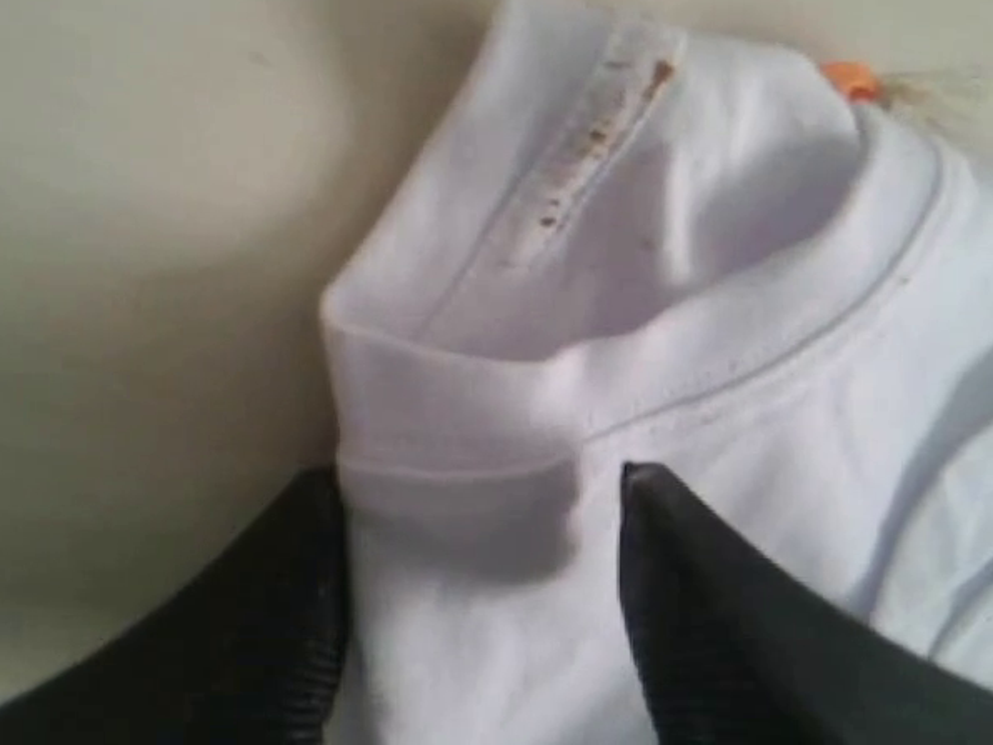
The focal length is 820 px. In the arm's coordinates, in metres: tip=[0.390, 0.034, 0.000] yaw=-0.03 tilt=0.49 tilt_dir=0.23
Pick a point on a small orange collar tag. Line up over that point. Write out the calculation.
Small orange collar tag: at (852, 80)
Spot straight below the gripper: (484, 526)
Error right in the picture ≈ 0.085 m
Error up in the picture ≈ 0.065 m
Picture right, in the arm's axes = (cos(yaw), sin(yaw)) = (cos(-0.03), sin(-0.03)) = (1.000, -0.030)
Picture up, in the arm's axes = (-sin(yaw), cos(yaw)) = (0.030, 1.000)
Move = error right * picture right + error up * picture up = 0.085 * (1.000, -0.030) + 0.065 * (0.030, 1.000) = (0.087, 0.062) m
New position = tip + move = (0.390, 0.034) + (0.087, 0.062) = (0.477, 0.096) m
Distance to move = sqrt(0.087^2 + 0.062^2) = 0.107 m
Lined up before moving (within 0.02 m)? 0.107 >= 0.02, so no
